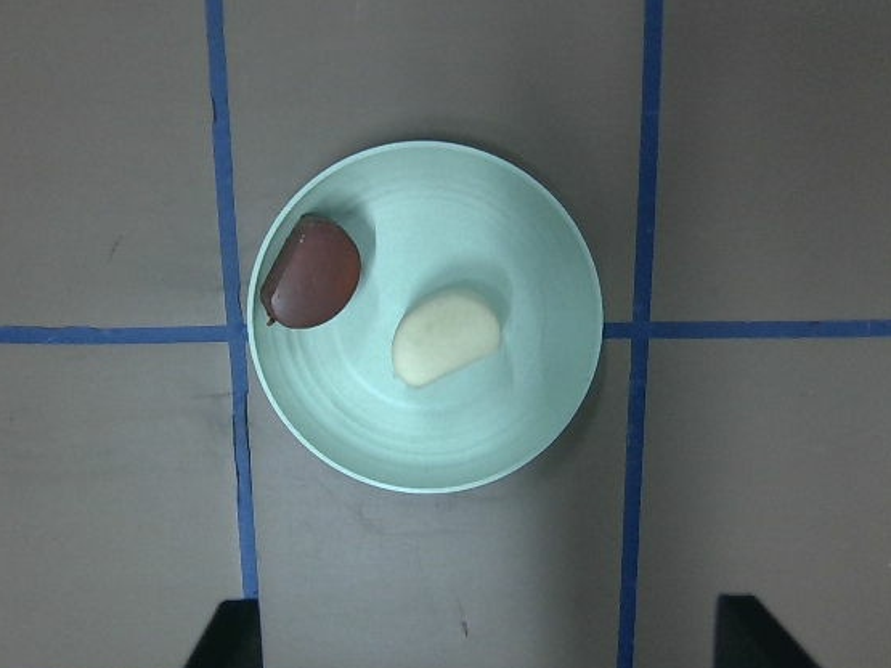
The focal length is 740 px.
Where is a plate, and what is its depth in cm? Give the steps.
Pixel: (440, 215)
Opposite edges: (248, 317), (602, 317)
Apparent span = 602 - 248 = 354 px
Physical span: about 19.8 cm
Distance from the camera = focal length * physical span / apparent span = 740 * 19.8 / 354 = 41.4 cm
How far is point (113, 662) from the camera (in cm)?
49.6
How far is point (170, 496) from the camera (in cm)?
47.1
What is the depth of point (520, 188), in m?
0.405
